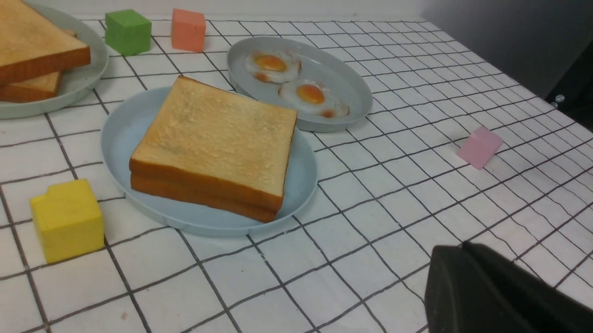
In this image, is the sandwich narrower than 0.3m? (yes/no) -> Yes
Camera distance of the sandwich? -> 0.349m
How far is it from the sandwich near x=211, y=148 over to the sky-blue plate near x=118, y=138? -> 0.090m
